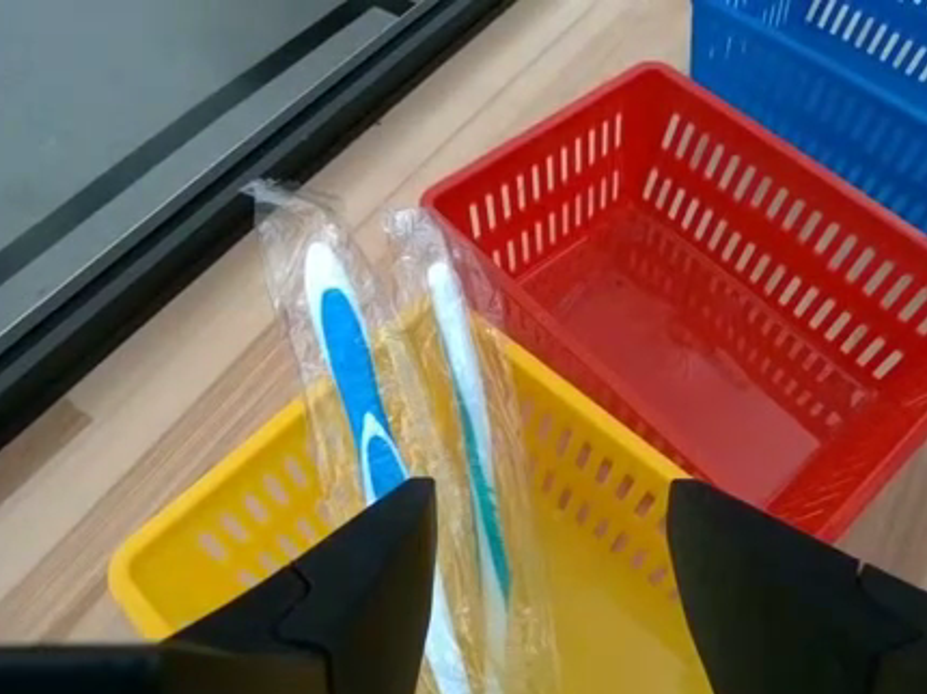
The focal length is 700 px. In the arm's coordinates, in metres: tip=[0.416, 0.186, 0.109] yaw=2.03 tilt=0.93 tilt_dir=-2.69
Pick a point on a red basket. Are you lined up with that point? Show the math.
Red basket: at (772, 326)
Where the gripper would land if lowered vertically: (528, 647)
Gap right in the image ≈ 0.096 m
Gap up in the image ≈ 0.123 m
Image right, in the arm's axes = (cos(yaw), sin(yaw)) = (cos(2.03), sin(2.03)) = (-0.443, 0.896)
Image up, in the arm's axes = (-sin(yaw), cos(yaw)) = (-0.896, -0.443)
Move = gap right × image right + gap up × image up = 0.096 × (-0.443, 0.896) + 0.123 × (-0.896, -0.443) = (-0.153, 0.032) m
Goal = tip + move = (0.416, 0.186) + (-0.153, 0.032) = (0.263, 0.218) m
Distance to move = √((-0.153)² + 0.032²) = 0.156 m
Lined up (within 0.02 m)? 0.156 ≥ 0.02, so no
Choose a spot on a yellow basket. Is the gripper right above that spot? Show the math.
Yellow basket: at (240, 524)
Where the gripper would land if lowered vertically: (528, 647)
Gap right in the image ≈ -0.076 m
Gap up in the image ≈ 0.029 m
Image right, in the arm's axes = (cos(yaw), sin(yaw)) = (cos(2.03), sin(2.03)) = (-0.443, 0.896)
Image up, in the arm's axes = (-sin(yaw), cos(yaw)) = (-0.896, -0.443)
Move = gap right × image right + gap up × image up = -0.076 × (-0.443, 0.896) + 0.029 × (-0.896, -0.443) = (0.008, -0.081) m
Goal = tip + move = (0.416, 0.186) + (0.008, -0.081) = (0.424, 0.105) m
Distance to move = √(0.008² + (-0.081)²) = 0.081 m
Lined up (within 0.02 m)? 0.081 ≥ 0.02, so no
